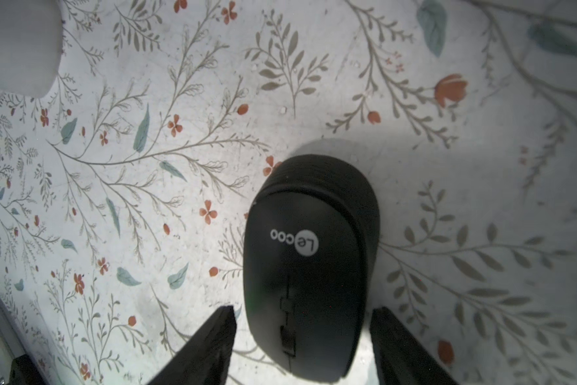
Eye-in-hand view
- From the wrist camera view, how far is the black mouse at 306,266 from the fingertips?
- 1.1 in.
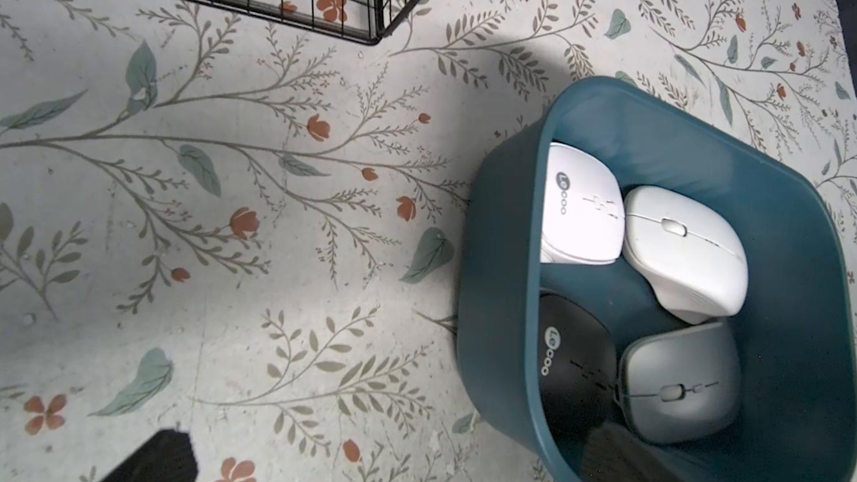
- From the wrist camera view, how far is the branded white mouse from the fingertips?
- 6.4 in.
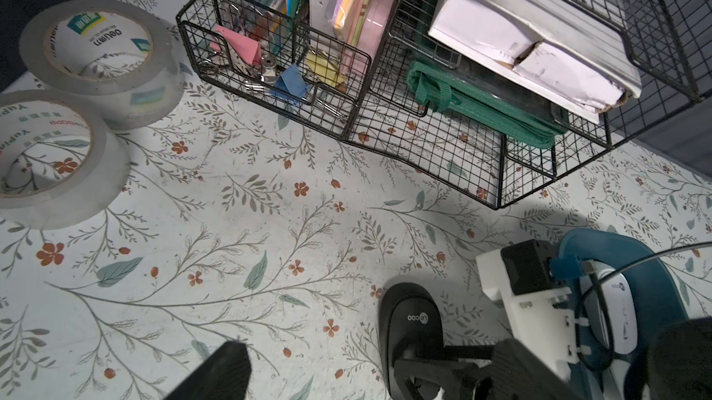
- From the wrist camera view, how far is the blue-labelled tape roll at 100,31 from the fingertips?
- 15.5 in.
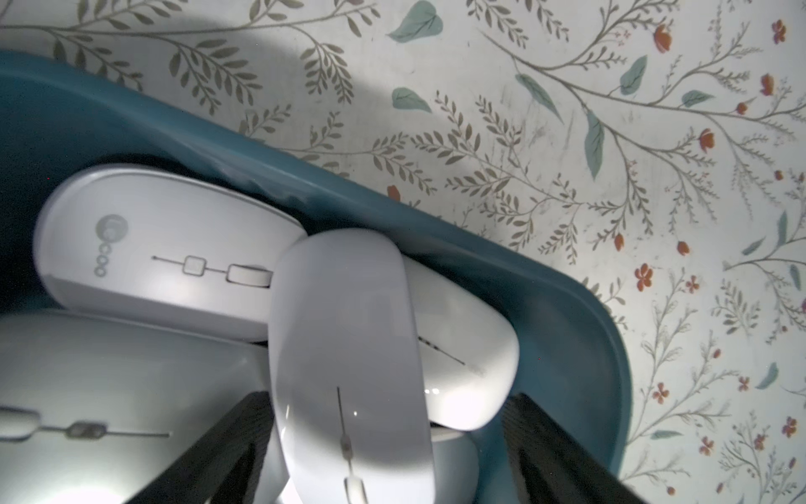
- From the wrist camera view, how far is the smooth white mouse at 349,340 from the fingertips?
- 1.0 in.
